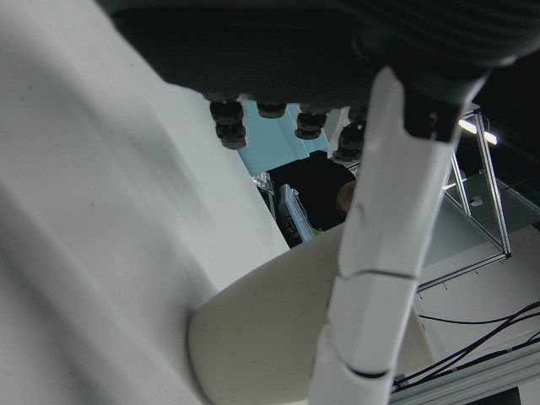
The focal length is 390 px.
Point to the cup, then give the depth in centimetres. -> [271, 338], 16.5 cm
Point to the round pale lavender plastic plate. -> not in the image
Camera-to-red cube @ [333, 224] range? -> no red cube visible
